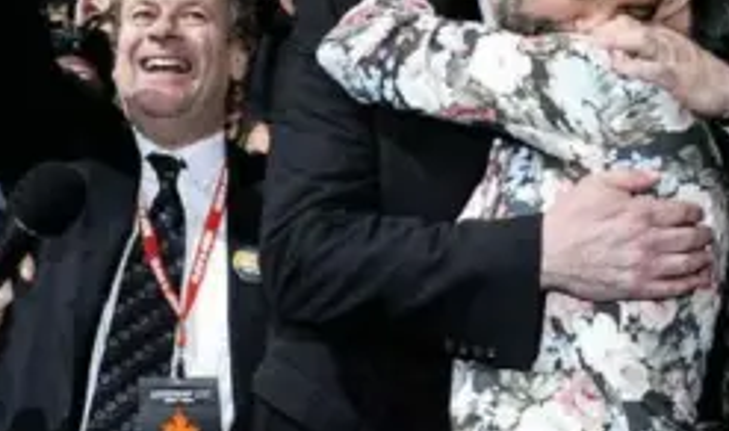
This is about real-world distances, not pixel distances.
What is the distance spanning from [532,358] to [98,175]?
1.04 meters

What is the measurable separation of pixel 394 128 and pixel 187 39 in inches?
31.5

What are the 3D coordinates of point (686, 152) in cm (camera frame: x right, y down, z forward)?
(35, -7, 170)

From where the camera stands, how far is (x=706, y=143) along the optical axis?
1735mm

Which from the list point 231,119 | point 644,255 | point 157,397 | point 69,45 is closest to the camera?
point 644,255

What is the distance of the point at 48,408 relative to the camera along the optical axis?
2.24 m

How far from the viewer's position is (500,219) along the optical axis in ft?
5.55

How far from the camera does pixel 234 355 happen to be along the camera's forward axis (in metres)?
2.29

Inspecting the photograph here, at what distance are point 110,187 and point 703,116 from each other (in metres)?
1.06

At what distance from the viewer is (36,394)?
7.40 feet

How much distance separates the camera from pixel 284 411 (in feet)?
5.90

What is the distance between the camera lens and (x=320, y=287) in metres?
1.75

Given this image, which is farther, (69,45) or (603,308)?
(69,45)

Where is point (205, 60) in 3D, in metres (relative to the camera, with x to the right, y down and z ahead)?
(-0.26, -0.25, 2.52)

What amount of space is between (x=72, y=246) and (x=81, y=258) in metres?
0.03

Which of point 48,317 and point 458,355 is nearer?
point 458,355

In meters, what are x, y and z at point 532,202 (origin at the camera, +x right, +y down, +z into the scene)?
(0.18, -0.01, 1.72)

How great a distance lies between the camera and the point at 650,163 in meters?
1.68

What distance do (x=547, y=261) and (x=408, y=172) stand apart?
244mm

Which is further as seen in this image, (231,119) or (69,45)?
(69,45)

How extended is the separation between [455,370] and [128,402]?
74cm

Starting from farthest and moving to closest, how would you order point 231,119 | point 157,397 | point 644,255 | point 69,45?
point 69,45, point 231,119, point 157,397, point 644,255

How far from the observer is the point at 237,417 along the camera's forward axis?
206 cm
